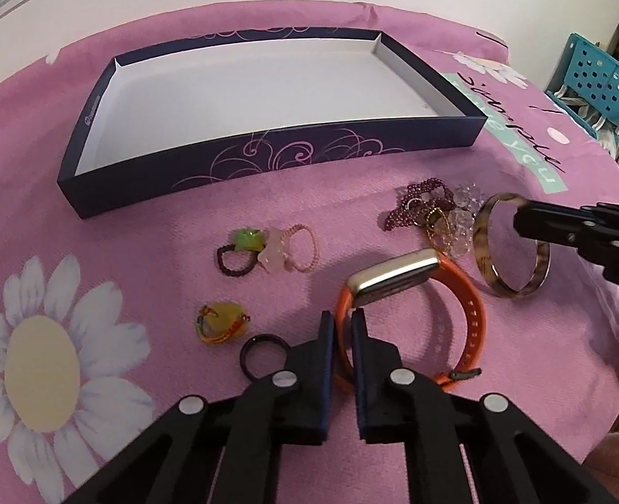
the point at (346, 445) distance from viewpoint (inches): 4.1
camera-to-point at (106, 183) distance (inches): 5.3
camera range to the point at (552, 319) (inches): 5.4
